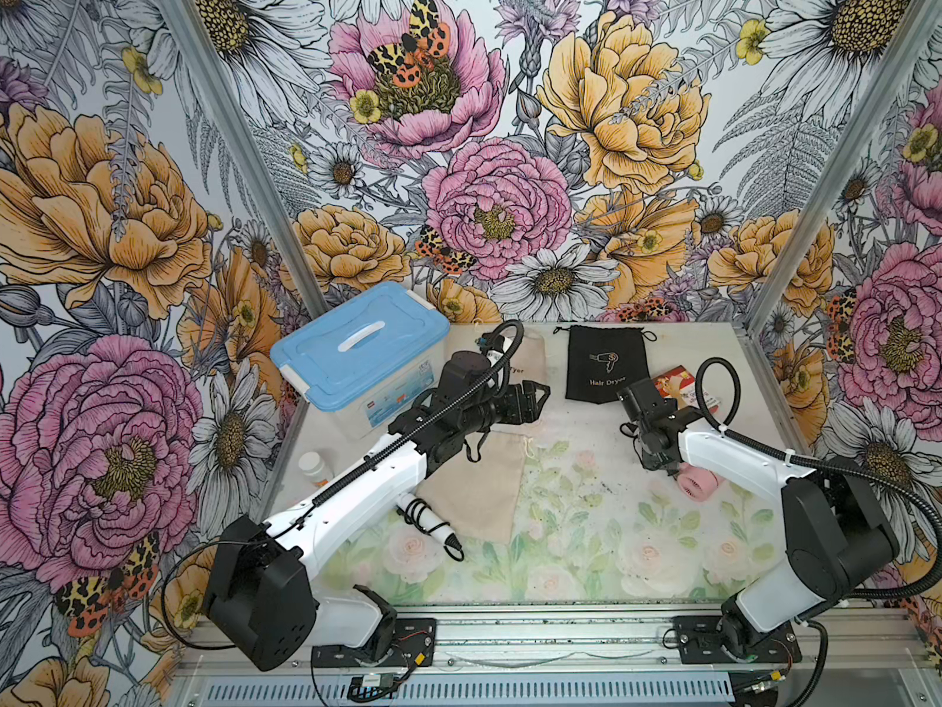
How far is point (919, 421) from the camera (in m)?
0.761
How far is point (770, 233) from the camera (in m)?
1.068
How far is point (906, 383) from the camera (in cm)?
78.6
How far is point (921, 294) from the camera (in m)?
0.757
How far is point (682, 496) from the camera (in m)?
0.927
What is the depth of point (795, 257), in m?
1.073
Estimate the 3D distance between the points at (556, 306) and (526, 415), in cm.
59.1
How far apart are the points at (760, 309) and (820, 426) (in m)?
0.357
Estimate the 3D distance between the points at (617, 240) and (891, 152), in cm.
52.5
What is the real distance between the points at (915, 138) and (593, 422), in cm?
78.2
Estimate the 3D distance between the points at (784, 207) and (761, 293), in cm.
25.0
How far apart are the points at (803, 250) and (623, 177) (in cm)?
47.3
